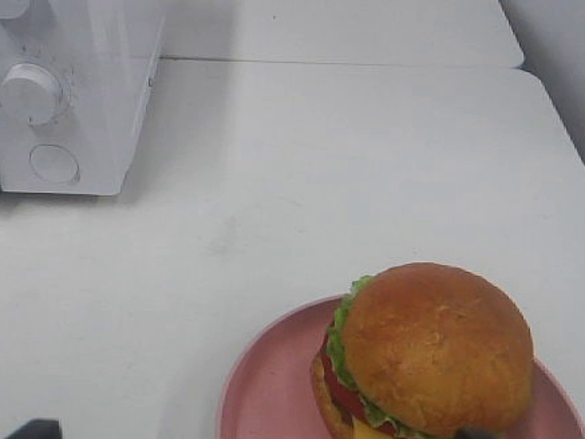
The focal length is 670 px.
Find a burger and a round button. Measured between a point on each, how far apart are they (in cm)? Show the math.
Burger: at (425, 358), depth ≈ 31.5 cm
Round button: at (52, 163), depth ≈ 49.7 cm
Offset across the image ≈ 26.4 cm
Depth offset = 49.7 − 31.5 = 18.2 cm
Straight-line distance = √(offset across the image² + depth offset²) = √(26.4² + 18.2²) = 32.1 cm
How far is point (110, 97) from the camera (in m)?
0.469
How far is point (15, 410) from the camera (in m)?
0.401
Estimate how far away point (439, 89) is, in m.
0.646
